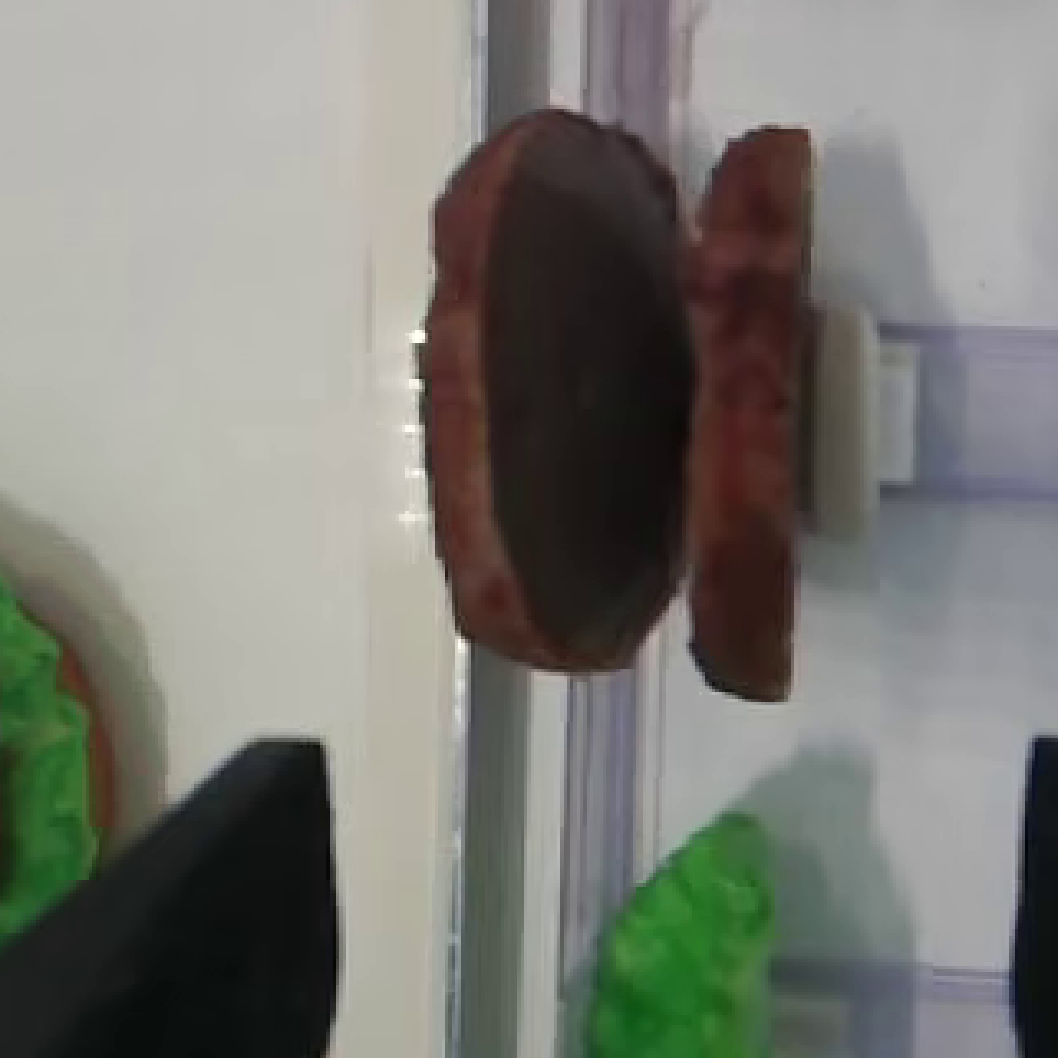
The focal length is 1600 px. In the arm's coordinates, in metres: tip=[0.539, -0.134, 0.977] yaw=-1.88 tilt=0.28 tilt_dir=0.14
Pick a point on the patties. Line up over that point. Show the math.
Patties: pixel (608, 403)
Going straight down, the gripper lands at: (759, 601)
Error right in the image ≈ -0.027 m
Error up in the image ≈ 0.025 m
Image right, in the arm's axes = (cos(yaw), sin(yaw)) = (cos(-1.88), sin(-1.88)) = (-0.304, -0.953)
Image up, in the arm's axes = (-sin(yaw), cos(yaw)) = (0.953, -0.304)
Move = error right · image right + error up · image up = -0.027 · (-0.304, -0.953) + 0.025 · (0.953, -0.304) = (0.032, 0.018) m
Target = tip + move = (0.539, -0.134) + (0.032, 0.018) = (0.571, -0.116) m
Length of the move = √(0.032² + 0.018²) = 0.037 m
Lined up to begin with (within 0.02 m)? 0.037 ≥ 0.02, so no
